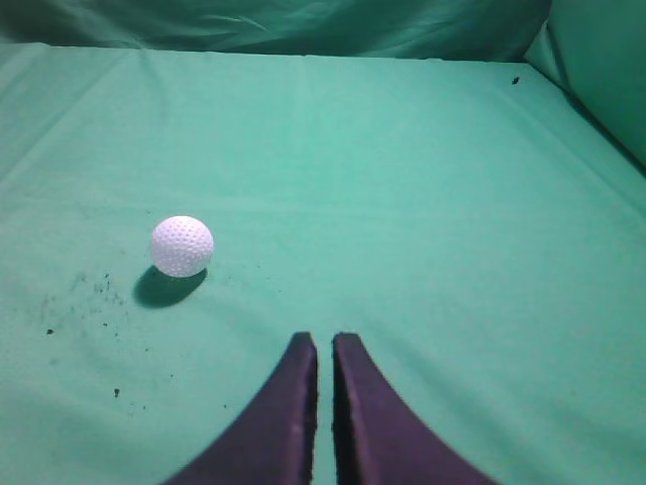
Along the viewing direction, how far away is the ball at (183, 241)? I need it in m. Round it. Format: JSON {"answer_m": 0.31}
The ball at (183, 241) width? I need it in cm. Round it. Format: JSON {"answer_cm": 4}
